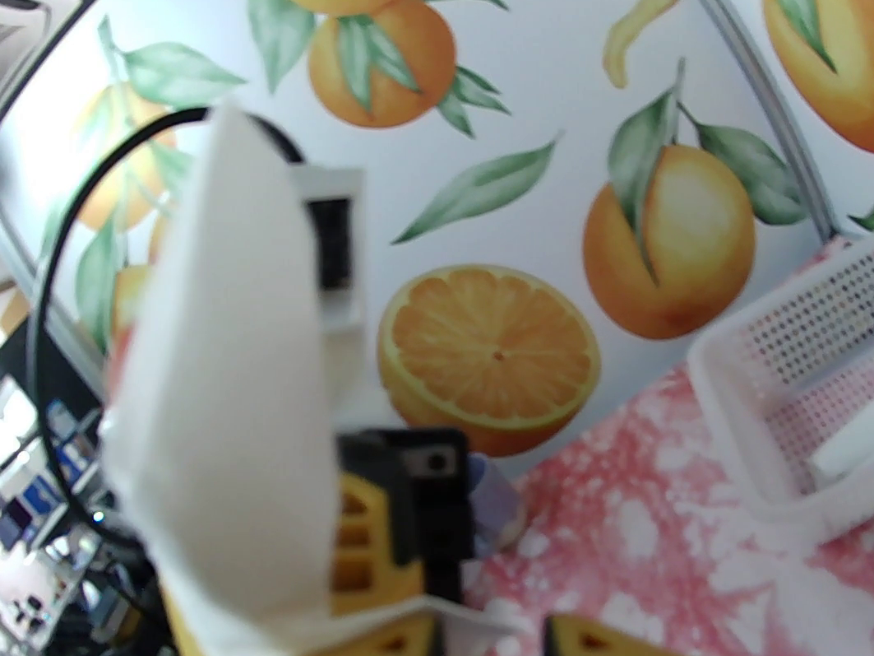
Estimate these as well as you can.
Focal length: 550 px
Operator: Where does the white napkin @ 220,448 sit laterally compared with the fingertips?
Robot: 3.1 centimeters left, roughly.
